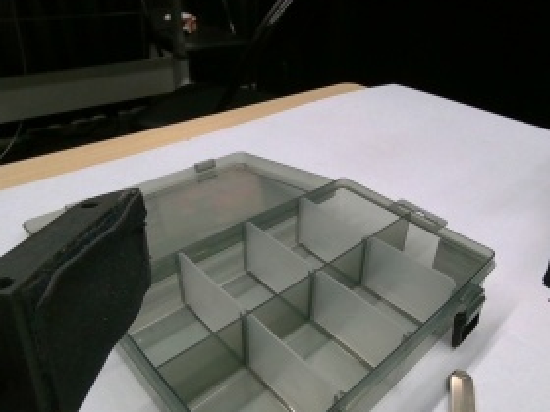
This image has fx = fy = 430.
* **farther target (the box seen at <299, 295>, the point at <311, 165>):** The point at <311, 165>.
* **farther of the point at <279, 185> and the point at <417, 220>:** The point at <279, 185>.
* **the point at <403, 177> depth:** 0.423m.
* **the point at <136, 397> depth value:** 0.221m.
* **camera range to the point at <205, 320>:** 0.255m.
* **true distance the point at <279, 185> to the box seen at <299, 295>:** 0.162m.
